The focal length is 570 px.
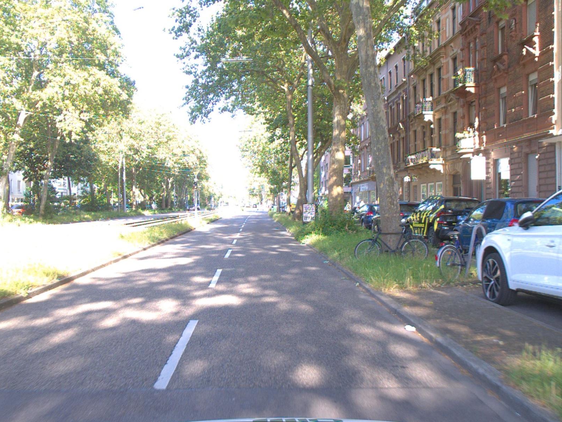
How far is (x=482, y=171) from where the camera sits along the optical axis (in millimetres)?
33087

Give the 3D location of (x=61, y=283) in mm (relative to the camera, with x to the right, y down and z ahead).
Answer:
(-4121, 1299, 10564)

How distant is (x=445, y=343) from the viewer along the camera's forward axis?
20.0 feet

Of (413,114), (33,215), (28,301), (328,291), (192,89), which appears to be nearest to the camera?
(28,301)

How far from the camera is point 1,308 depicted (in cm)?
809

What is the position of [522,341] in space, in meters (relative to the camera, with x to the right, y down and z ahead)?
(2.51, 1.29, 5.95)

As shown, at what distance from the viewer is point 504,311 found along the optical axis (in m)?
7.58

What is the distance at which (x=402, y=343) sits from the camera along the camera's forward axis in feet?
21.4

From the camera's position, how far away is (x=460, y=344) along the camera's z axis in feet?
19.9

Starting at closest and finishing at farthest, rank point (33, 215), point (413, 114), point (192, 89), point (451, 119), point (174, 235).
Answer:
point (174, 235)
point (192, 89)
point (451, 119)
point (413, 114)
point (33, 215)

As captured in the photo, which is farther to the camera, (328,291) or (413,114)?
(413,114)

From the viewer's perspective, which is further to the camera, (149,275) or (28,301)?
(149,275)

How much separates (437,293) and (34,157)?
210 ft

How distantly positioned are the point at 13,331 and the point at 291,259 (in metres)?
10.1

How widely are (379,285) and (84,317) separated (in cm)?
493

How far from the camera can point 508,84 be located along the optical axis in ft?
100

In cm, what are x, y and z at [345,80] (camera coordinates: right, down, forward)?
(268, -521, 2382)

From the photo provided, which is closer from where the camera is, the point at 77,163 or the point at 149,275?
the point at 149,275

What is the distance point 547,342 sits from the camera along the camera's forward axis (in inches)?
233

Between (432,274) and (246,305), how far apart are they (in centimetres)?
356

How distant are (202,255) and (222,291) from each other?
7.19m

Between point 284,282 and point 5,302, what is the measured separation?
16.9ft

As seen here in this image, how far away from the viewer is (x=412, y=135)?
161 ft
